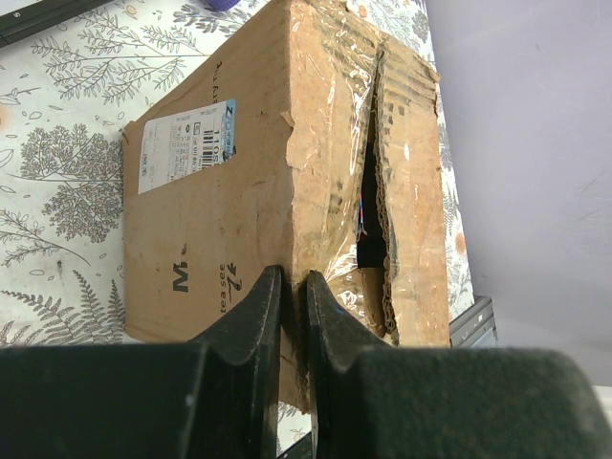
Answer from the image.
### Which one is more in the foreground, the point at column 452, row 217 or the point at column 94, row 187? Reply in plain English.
That would be the point at column 94, row 187.

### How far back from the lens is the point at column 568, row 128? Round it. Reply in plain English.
0.61 m or so.

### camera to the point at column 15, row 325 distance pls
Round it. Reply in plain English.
Estimated at 0.25 m.

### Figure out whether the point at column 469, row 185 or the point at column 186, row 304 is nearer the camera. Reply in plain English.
That's the point at column 186, row 304.

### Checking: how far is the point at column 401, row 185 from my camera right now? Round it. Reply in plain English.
Roughly 0.18 m from the viewpoint.

